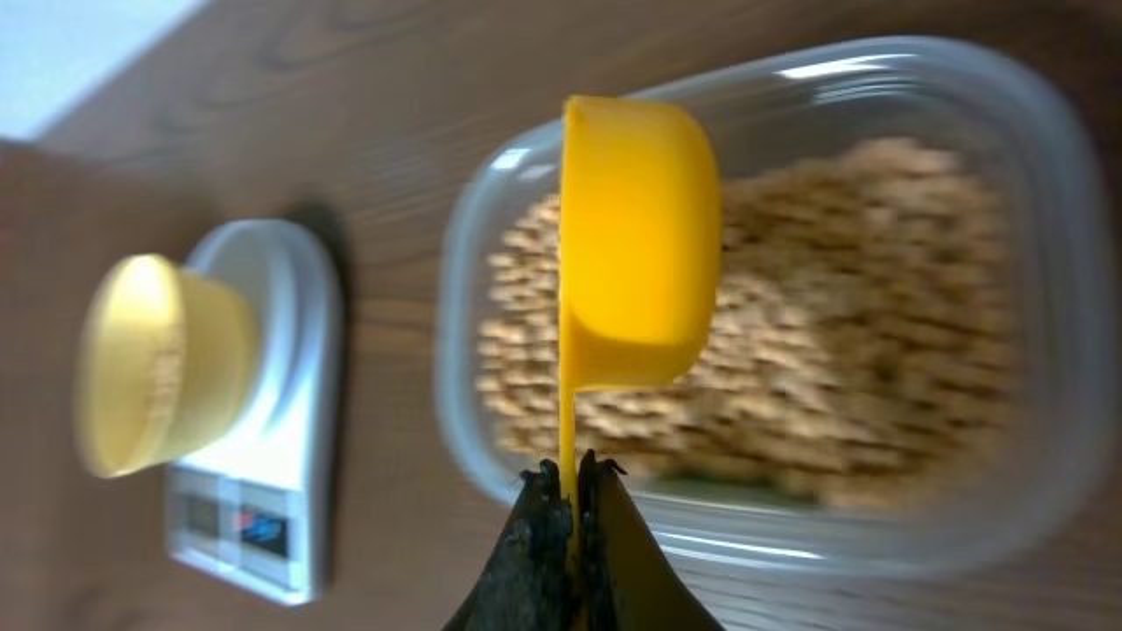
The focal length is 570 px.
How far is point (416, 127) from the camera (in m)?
0.328
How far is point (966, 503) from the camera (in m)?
0.115
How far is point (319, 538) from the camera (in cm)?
31.0
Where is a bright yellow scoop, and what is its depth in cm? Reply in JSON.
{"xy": [640, 193], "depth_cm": 9.7}
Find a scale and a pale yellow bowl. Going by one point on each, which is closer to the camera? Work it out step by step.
Scale: pixel (251, 482), depth: about 33.3 cm
Pale yellow bowl: pixel (193, 347), depth: about 27.7 cm
Depths: 27.7 < 33.3
Closer to the camera: pale yellow bowl
